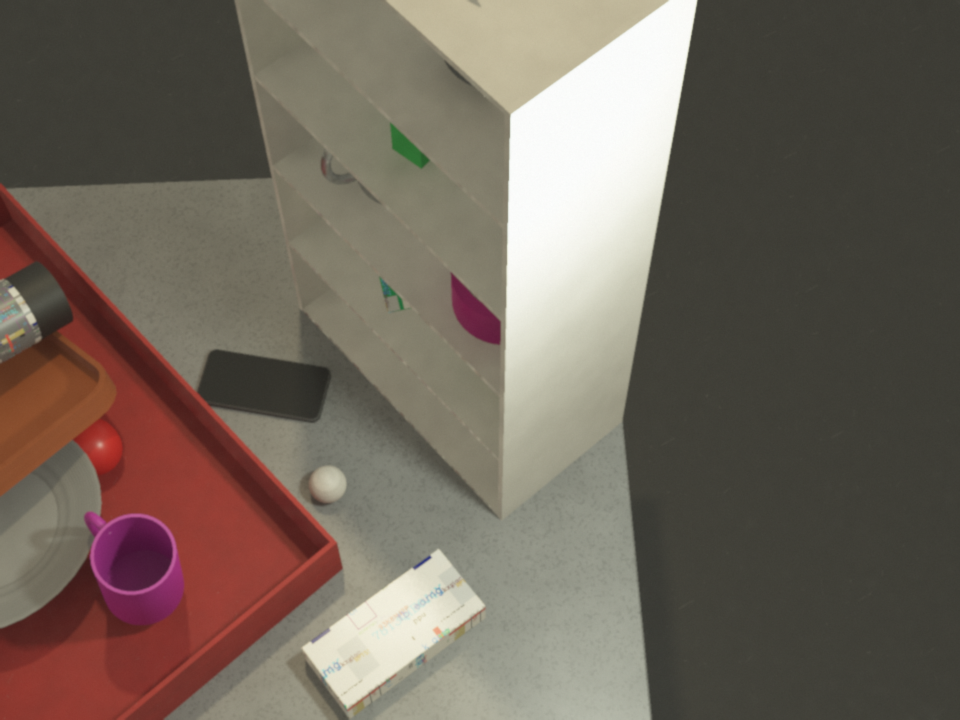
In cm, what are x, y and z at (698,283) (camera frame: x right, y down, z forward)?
(38.7, -13.5, 276.4)

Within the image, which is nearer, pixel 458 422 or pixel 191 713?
pixel 191 713

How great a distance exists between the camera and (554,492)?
1.67 meters

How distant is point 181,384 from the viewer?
5.438 ft

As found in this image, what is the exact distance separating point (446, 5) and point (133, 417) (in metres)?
0.79

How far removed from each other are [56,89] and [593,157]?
2.04 m

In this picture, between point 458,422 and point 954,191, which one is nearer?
point 458,422

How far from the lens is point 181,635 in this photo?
1597 mm

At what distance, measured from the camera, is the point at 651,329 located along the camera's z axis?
8.924 ft

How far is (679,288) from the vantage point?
2759mm

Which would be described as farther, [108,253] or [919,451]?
[919,451]

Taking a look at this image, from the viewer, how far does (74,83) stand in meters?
2.98

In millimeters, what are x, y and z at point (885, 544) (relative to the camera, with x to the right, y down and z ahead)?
(658, 299, 2531)

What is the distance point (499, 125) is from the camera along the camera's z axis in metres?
1.20

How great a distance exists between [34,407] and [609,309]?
63.8 centimetres

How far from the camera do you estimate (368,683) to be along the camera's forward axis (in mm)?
1536

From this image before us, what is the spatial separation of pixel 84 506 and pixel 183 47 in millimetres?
1618
